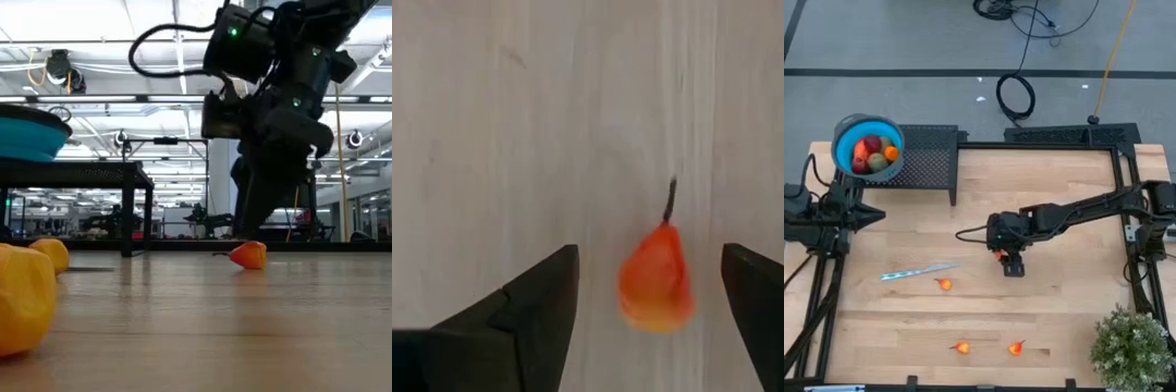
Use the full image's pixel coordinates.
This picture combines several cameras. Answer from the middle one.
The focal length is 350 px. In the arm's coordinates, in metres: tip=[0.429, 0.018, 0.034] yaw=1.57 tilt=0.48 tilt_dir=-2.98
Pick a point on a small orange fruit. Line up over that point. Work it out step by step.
Small orange fruit: pixel (654, 280)
Spot straight below the gripper: (649, 255)
Gap right in the picture ≈ 0.001 m
Gap up in the picture ≈ -0.008 m
Picture right, in the arm's axes = (cos(yaw), sin(yaw)) = (cos(1.57), sin(1.57)) = (0.001, 1.000)
Picture up, in the arm's axes = (-sin(yaw), cos(yaw)) = (-1.000, 0.001)
Move = gap right × picture right + gap up × picture up = 0.001 × (0.001, 1.000) + (-0.008) × (-1.000, 0.001) = (0.008, 0.001) m
Goal = tip + move = (0.429, 0.018) + (0.008, 0.001) = (0.437, 0.019) m
Length of the move = √(0.008² + 0.001²) = 0.008 m
Lined up before moving (within 0.02 m)? 0.008 < 0.02, so yes
